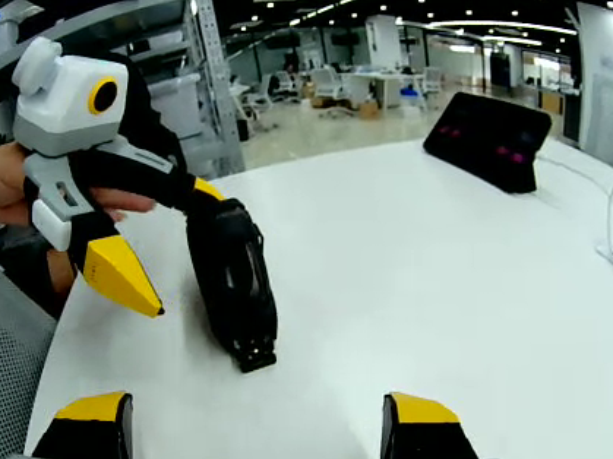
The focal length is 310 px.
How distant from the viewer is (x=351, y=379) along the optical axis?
0.169 metres

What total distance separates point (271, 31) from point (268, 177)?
5901 mm

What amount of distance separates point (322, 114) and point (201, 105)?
3.331m

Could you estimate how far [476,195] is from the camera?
368mm

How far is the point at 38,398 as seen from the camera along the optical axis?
0.140 metres

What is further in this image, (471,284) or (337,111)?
(337,111)

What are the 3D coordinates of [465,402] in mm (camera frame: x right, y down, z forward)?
(98, 98, 144)

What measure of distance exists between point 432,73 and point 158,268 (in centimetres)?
549.1

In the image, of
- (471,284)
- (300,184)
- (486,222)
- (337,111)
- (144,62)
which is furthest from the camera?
(337,111)

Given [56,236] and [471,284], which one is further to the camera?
[471,284]

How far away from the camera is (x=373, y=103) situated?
3.959 meters

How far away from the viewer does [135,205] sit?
214mm

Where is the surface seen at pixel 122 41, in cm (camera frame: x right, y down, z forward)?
(-76.0, -84.7, 99.4)

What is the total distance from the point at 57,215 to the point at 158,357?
123 mm

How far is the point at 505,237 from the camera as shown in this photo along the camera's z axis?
0.922 feet

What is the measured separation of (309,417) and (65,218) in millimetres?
168

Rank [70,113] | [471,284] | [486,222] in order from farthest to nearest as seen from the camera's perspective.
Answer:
[486,222], [471,284], [70,113]

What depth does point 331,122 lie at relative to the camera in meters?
3.855

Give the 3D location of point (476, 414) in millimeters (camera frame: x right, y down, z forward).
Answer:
(102, 102, 135)

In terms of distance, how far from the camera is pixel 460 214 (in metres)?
0.328

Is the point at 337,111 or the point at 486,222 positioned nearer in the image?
the point at 486,222

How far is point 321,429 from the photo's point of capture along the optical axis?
142mm

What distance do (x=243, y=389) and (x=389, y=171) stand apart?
0.376 meters
